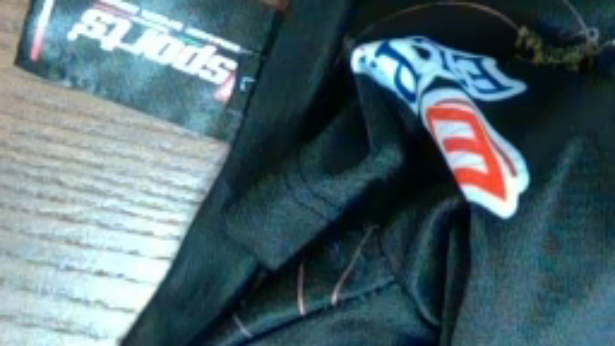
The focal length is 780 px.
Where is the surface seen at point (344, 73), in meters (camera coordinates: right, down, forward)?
(0.008, -0.021, 0.164)

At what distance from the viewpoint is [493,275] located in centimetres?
14.0

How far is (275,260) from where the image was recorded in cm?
16.8

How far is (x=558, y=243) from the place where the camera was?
140mm

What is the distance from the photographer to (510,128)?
144 mm

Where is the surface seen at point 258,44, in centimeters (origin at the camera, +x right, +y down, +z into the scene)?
(-0.9, -2.7, 16.8)

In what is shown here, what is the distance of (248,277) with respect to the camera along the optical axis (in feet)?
0.560

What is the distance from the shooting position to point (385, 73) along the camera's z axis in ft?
0.494

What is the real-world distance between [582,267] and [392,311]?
41mm

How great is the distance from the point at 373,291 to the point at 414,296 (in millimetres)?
10

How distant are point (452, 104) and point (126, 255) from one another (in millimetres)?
78

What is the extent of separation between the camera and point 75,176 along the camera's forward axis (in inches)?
6.77

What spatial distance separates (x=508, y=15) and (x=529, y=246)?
2.00 inches

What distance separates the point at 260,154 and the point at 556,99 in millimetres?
62

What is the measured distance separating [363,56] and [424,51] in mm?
12

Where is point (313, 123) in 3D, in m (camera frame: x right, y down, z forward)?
(0.002, -0.010, 0.165)

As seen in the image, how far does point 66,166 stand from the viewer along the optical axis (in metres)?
0.172

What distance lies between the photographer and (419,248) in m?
0.150
